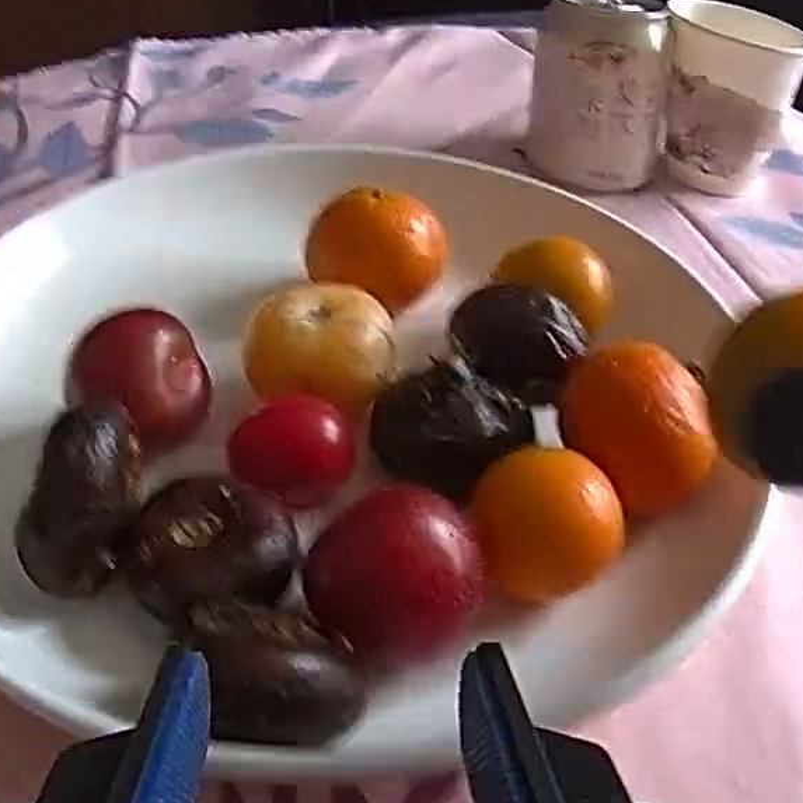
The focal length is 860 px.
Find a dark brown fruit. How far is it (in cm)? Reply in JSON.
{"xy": [80, 502], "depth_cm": 18.3}
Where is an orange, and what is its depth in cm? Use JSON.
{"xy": [548, 515], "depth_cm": 18.5}
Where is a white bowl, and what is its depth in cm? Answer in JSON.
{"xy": [198, 236], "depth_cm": 30.8}
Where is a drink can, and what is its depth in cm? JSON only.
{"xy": [603, 39], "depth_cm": 32.5}
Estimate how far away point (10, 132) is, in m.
0.406
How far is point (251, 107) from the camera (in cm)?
42.7
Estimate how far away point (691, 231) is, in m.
0.349
